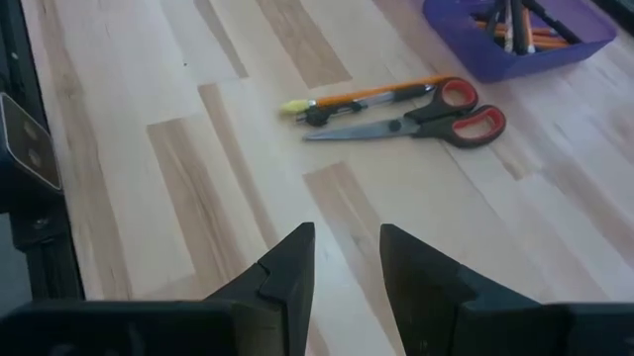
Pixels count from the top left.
Prompt: Give me the depth of the spot at pixel 2,81.
Response: ~8.4 inches

Prompt: How far away from the viewer does the spot at pixel 350,309 sit?
Response: ~7.8 inches

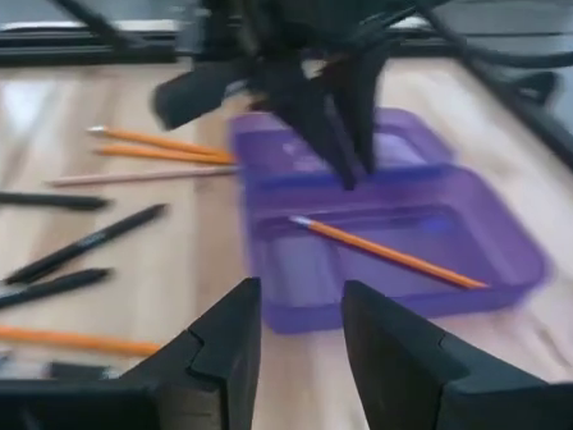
Prompt: Give me the depth of the spot at pixel 502,87.
Response: ~22.2 inches

Prompt: How far away from the viewer does the spot at pixel 565,406 sit?
Response: ~1.5 inches

